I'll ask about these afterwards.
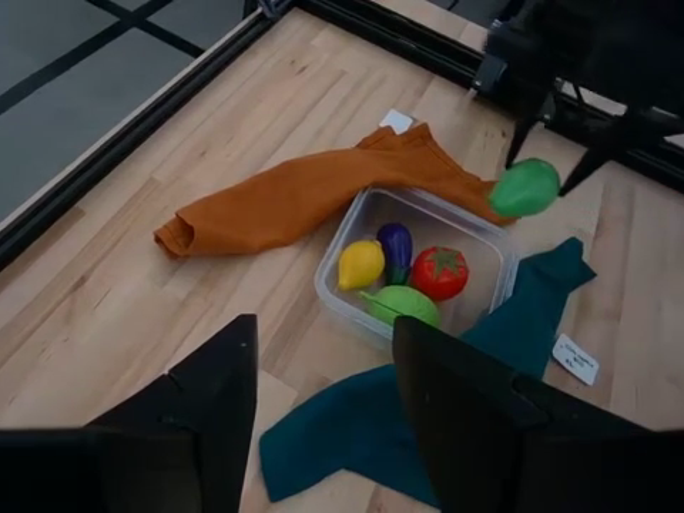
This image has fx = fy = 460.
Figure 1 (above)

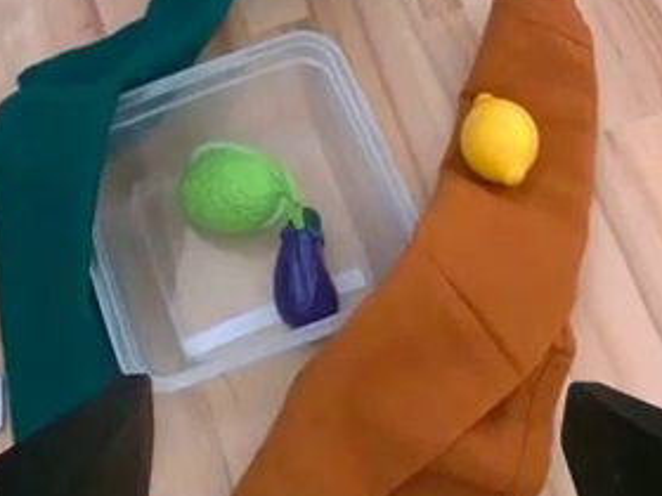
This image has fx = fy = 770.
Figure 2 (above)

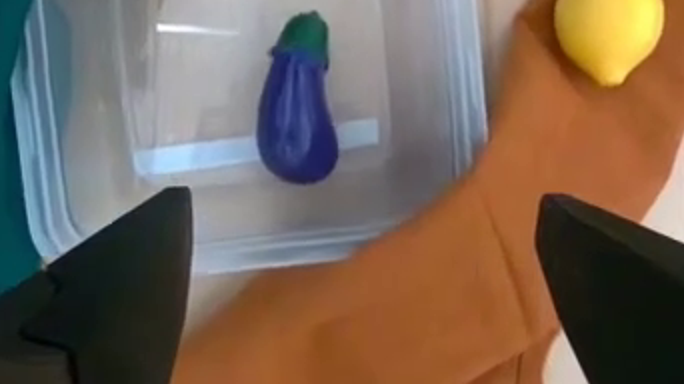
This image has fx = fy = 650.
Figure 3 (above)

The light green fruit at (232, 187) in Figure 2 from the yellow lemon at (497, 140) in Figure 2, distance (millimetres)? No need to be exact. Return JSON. {"result_mm": 154}
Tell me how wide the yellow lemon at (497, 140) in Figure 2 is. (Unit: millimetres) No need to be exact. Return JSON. {"result_mm": 49}
